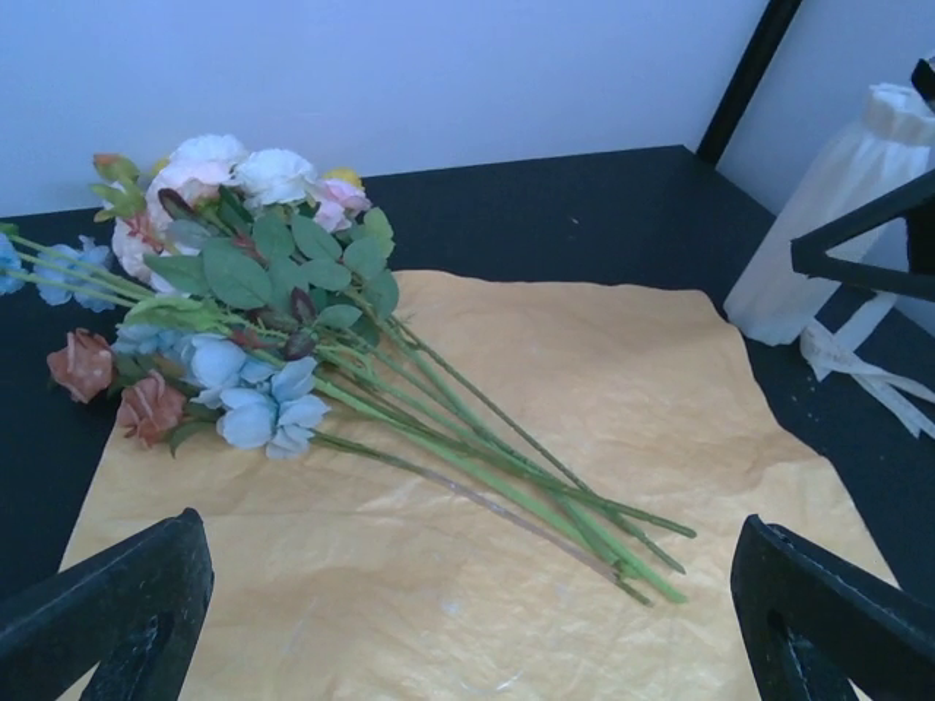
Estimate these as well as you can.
Would you say the bouquet is less than 65 centimetres from the gripper's fingertips? Return a boolean.
Answer: true
